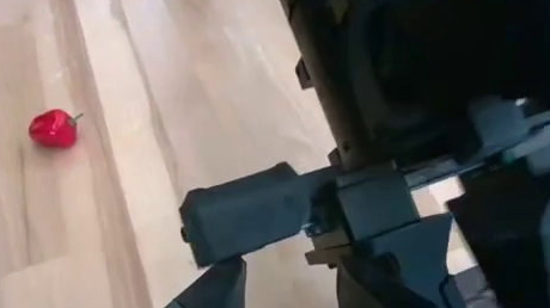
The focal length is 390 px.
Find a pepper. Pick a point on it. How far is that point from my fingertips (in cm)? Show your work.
Where the fingertips would meet: pixel (297, 267), depth: about 10.9 cm
Pepper: pixel (54, 125), depth: about 30.8 cm
Forward = object depth - fingertip depth = 30.8 - 10.9 = 19.9 cm
Right of the fingertips: about -17.4 cm
Down from the fingertips: about -7.8 cm
Distance = sqrt(forward^2 + right^2 + down^2) = sqrt(19.9^2 + (-17.4)^2 + (-7.8)^2) = 27.6 cm
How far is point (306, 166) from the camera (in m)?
0.326
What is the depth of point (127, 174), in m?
0.314
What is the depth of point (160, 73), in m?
0.375
